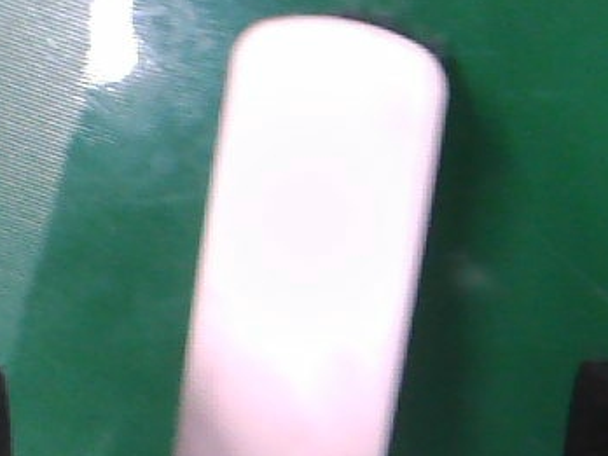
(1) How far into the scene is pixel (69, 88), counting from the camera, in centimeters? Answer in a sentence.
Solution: Pixel (69, 88) sits about 21.3 centimetres away.
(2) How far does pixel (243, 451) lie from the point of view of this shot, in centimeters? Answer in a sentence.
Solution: I'd say 16.9 centimetres.
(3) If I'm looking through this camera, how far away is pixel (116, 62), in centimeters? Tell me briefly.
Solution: 21.1 centimetres.
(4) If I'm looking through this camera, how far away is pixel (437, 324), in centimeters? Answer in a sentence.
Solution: It's 22.1 centimetres away.
